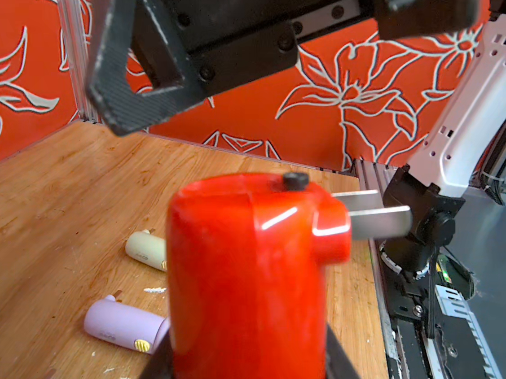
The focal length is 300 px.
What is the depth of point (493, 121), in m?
0.339
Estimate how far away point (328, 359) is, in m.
0.076
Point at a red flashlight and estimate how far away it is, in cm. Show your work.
Pixel: (244, 299)
Endpoints: (169, 307), (326, 307)
Apparent span = 326 - 169 = 157 px
Physical span ~ 3.3 cm
Depth = focal length * physical span / apparent span = 300 * 3.3 / 157 = 6.3 cm
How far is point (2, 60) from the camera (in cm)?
60.5
